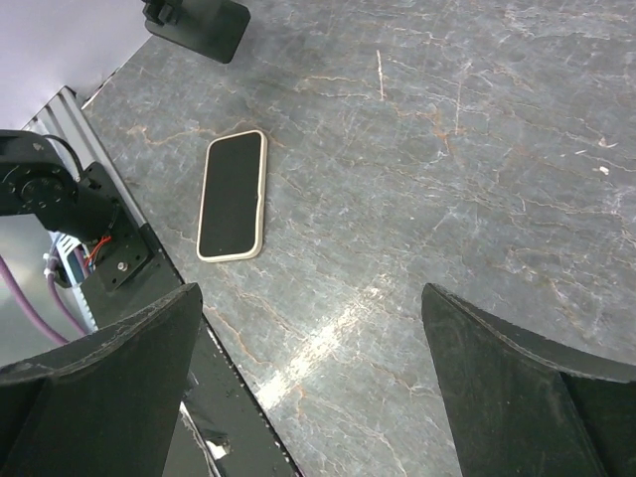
**Question:** What's the as-the-crow-flies distance from the point at (347,227) to the point at (255,221)? Give it in inches.
**Answer:** About 3.8 inches.

**Question:** What's the range from the camera to the point at (115,301)? Give it in inches.
**Answer:** Maybe 17.8 inches.

**Question:** Camera distance of the point at (531,58)? Give it in inches.
**Answer:** Estimated at 14.3 inches.

**Question:** the camera and the point at (102,324) less than 12 inches apart?
**Answer:** No.

**Question:** Is the point at (621,275) farther from the camera than the point at (255,221), or is it the other way around?
**Answer:** The point at (255,221) lies farther out.

